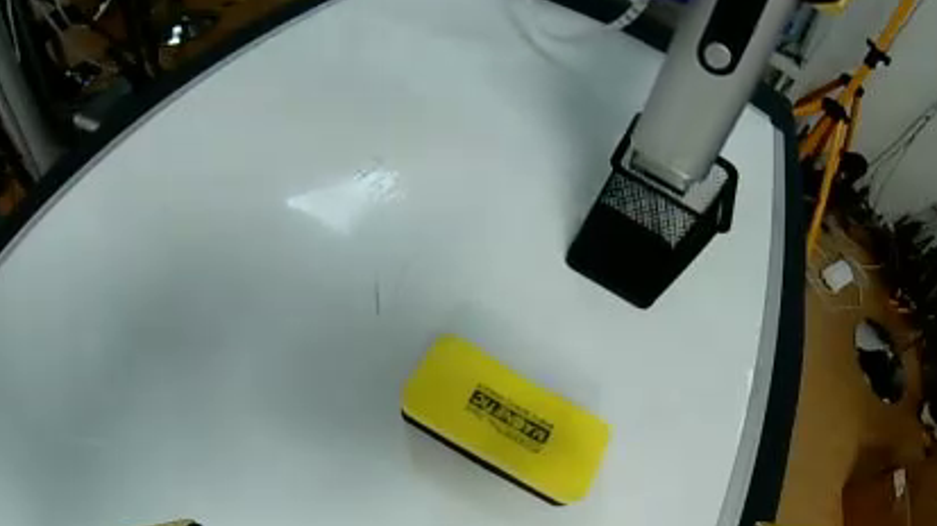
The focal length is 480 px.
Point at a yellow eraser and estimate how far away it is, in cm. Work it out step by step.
Location: (520, 429)
Opposite edges: (417, 369), (593, 472)
Size in the image = √((593 − 417)² + (472 − 369)²) = 204 px
Physical size ≈ 10.7 cm
Depth = focal length × physical size ÷ size in the image = 480 × 10.7 ÷ 204 = 25.2 cm
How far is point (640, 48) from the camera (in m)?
0.542
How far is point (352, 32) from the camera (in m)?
0.447
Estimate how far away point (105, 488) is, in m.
0.205
